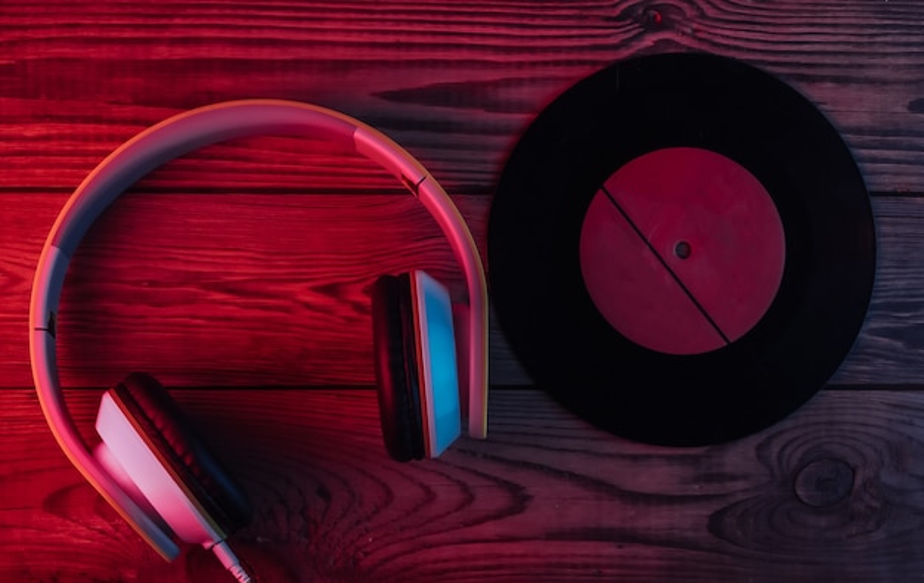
The knot in wood near 824,483 is at a depth of 60.4 cm.
The estimated depth of the spot at 737,25 from the camera is 61.0 cm.
Of the vinyl record near 681,248 and the ear cushion near 397,368, the one nearer the lens is the ear cushion.
The pink headphone headband near 189,140 appears at a camera distance of 55.4 cm.
From where the picture was taken, the blue ear cup near 415,365 is about 51.3 cm away.
